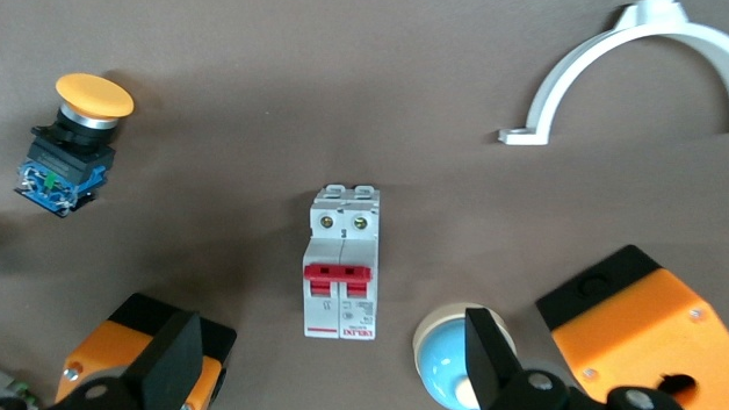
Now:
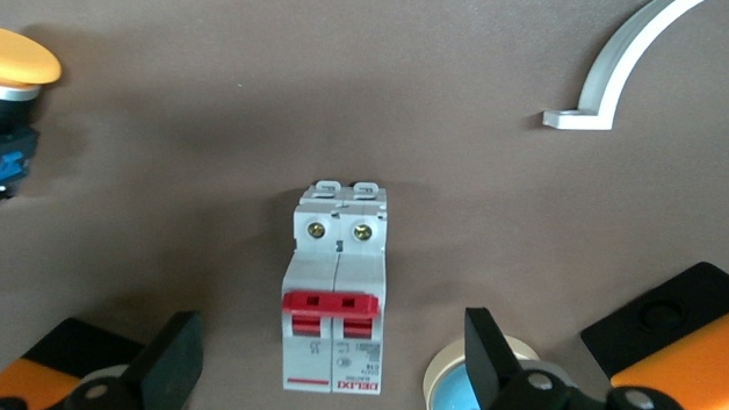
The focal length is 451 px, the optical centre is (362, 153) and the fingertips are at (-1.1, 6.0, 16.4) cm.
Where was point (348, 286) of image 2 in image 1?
[349, 260]
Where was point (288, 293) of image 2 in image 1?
[307, 265]
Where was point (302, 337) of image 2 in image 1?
[317, 297]
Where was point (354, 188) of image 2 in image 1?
[355, 190]
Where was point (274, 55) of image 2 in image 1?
[292, 89]
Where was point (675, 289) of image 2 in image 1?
[606, 266]
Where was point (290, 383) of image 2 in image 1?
[310, 332]
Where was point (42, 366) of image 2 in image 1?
[122, 326]
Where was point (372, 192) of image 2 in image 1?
[368, 193]
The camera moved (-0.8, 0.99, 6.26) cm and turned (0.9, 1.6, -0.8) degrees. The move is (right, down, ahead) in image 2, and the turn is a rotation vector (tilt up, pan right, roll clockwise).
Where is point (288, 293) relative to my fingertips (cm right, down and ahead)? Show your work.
In image 1: (307, 265)
Lens distortion: small
Without the rotation = (307, 265) rotated by (-0.9, -1.6, 0.8) degrees = (292, 272)
Disparity in y = 272 - 293 = -21 px
Pixels from centre = 272 - 153 = 119 px
Depth = (focal length × move down - pixels from centre × move ahead) / disparity = (451 × 0.99 - 119 × 6.26) / (-21) = (446.49 - 744.94) / (-21) = -298.45 / (-21) = 14.2 cm
Right of the camera = (x - centre x) × depth / focal length = (288 - 362) × 14.2 / 451 = -2.3 cm
Down from the camera = (y - centre y) × depth / focal length = (293 - 153) × 14.2 / 451 = 4.4 cm
Offset = (right, down, depth) - fingertips = (-2.3, 4.4, 14.2) - (-1.1, 6.0, 16.4) = (-1.2, -1.6, -2.2) cm
Between the fingers? no
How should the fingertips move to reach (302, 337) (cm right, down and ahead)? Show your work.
In image 1: (317, 297)
Lens distortion: small
Without the rotation = (317, 297) rotated by (-0.9, -1.6, 0.8) degrees = (302, 305)
Disparity in y = 305 - 337 = -32 px
Pixels from centre = 305 - 153 = 152 px
Depth = (focal length × move down - pixels from centre × move ahead) / disparity = (451 × 0.99 - 152 × 6.26) / (-32) = (446.49 - 951.52) / (-32) = -505.03 / (-32) = 15.8 cm
Right of the camera = (x - centre x) × depth / focal length = (302 - 362) × 15.8 / 451 = -2.1 cm
Down from the camera = (y - centre y) × depth / focal length = (337 - 153) × 15.8 / 451 = 6.4 cm
Offset = (right, down, depth) - fingertips = (-2.1, 6.4, 15.8) - (-1.1, 6.0, 16.4) = (-1.0, 0.4, -0.6) cm
Between the fingers? yes
